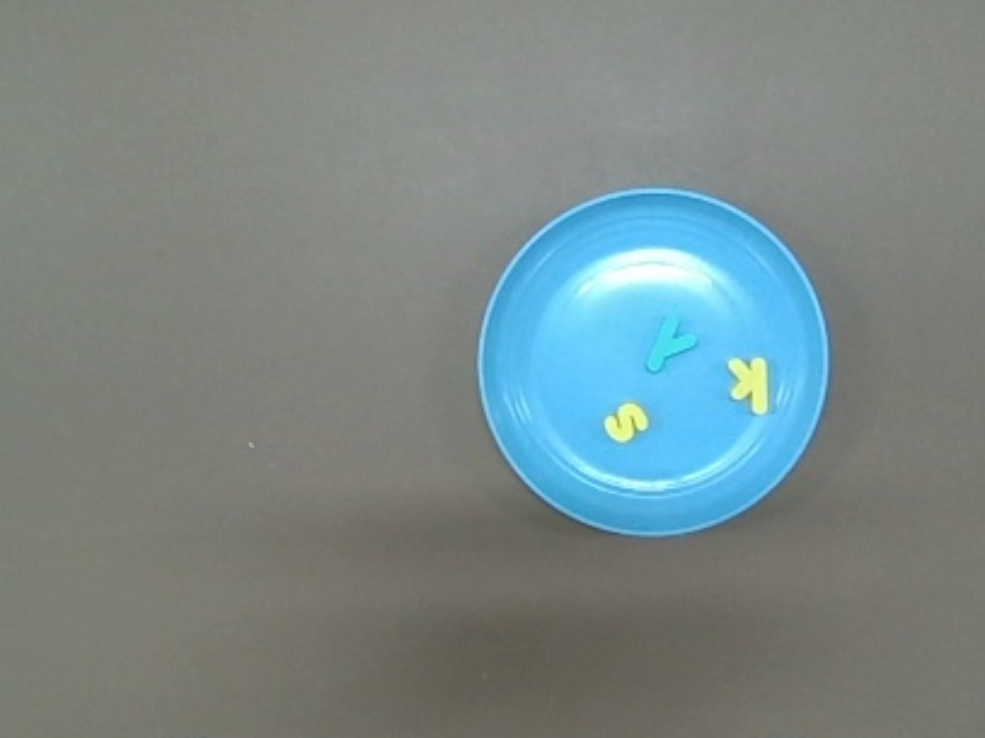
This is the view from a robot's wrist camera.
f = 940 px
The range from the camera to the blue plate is 546 mm.
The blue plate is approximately 196 mm in width.
